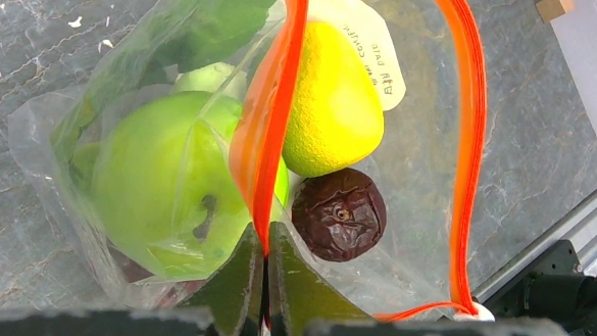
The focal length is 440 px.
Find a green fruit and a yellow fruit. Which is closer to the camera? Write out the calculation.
Green fruit: at (171, 211), depth ≈ 17.1 cm
Yellow fruit: at (334, 136), depth ≈ 20.1 cm
Comparison: 17.1 < 20.1
Closer to the camera: green fruit
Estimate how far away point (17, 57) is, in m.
0.296
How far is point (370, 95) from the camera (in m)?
0.209
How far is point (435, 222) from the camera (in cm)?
44.5
